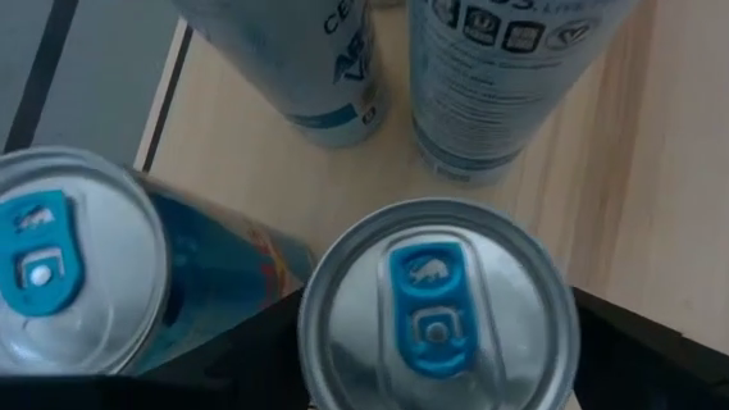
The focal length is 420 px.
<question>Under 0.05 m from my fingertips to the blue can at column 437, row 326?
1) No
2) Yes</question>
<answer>2</answer>
